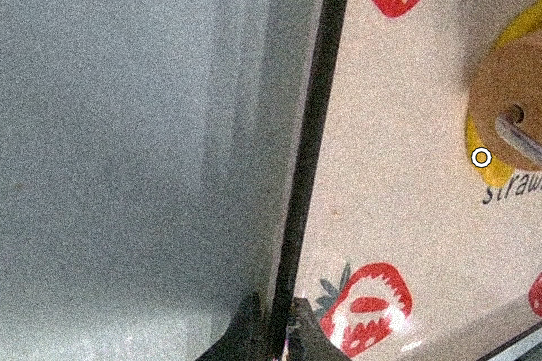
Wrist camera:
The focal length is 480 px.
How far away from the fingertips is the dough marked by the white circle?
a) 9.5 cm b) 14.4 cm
a
